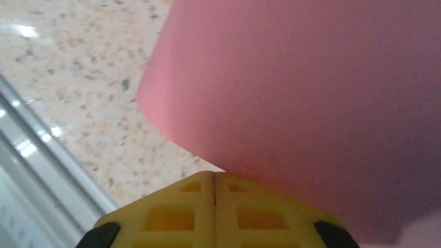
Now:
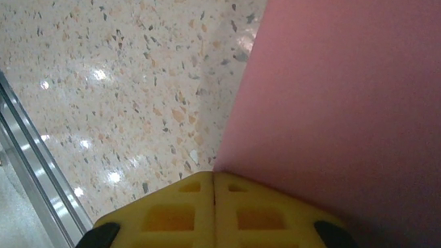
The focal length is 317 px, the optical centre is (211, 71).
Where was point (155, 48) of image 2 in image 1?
out of view
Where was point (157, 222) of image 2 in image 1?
on the gripper
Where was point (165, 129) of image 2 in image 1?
[153, 16]
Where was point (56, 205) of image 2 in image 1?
[9, 132]
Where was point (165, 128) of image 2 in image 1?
[153, 15]
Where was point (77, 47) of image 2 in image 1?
out of view
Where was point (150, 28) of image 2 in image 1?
out of view
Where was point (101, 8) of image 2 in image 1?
out of view
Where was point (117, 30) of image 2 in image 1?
out of view
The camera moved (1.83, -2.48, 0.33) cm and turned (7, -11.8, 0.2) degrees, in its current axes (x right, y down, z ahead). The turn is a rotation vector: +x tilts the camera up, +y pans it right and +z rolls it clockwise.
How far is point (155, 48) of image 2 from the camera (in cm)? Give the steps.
Match in image 1: out of view, so can't triangulate
Depth ≈ 10.1 cm
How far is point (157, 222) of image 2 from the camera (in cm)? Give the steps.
Match in image 1: it moves with the camera, so can't triangulate
Depth ≈ 7.2 cm
